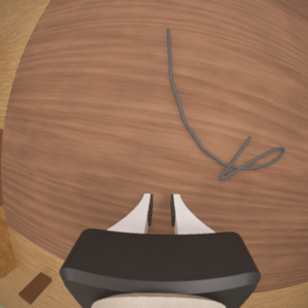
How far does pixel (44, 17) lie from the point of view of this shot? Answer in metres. Roughly 0.173 m from the viewpoint.
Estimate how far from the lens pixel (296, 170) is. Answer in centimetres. Estimated at 14.7 cm.
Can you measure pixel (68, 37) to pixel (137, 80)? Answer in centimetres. Somewhere around 13.3 cm.
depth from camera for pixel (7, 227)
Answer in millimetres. I'd say 978 mm.
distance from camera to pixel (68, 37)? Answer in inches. Roughly 6.7 in.
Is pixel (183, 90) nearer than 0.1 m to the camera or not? no
